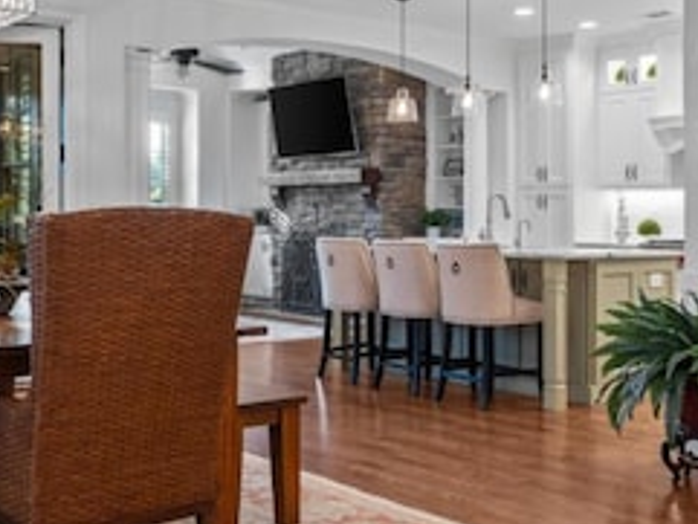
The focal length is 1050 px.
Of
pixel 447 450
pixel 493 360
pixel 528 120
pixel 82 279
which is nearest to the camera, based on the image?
pixel 82 279

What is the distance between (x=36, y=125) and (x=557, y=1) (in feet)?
12.5

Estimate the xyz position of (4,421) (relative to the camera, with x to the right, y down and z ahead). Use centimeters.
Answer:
(-85, 39, 262)

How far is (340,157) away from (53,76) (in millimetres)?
4996

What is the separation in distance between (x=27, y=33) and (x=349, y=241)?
2.39 meters

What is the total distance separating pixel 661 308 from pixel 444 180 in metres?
6.46

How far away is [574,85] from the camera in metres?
9.18

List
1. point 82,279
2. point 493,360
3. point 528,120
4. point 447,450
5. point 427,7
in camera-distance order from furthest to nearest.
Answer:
point 528,120 > point 427,7 > point 493,360 > point 447,450 > point 82,279

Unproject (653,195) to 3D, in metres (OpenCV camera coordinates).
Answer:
(2.66, -0.60, 9.33)

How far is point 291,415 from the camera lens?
3.50 metres

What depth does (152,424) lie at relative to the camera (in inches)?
104

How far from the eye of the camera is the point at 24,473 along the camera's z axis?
2.54 meters

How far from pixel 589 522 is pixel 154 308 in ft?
6.23

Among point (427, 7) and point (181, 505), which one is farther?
point (427, 7)

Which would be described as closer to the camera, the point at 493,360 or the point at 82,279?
the point at 82,279

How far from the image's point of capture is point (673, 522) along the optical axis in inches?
147

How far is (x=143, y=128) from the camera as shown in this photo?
263 inches

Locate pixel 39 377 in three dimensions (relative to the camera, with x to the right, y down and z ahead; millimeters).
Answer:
(-724, 266, 2459)

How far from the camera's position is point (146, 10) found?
6.72 metres

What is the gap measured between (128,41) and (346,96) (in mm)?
4524

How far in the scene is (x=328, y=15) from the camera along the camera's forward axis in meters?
7.90

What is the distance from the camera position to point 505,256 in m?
6.08

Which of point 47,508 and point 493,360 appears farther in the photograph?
point 493,360
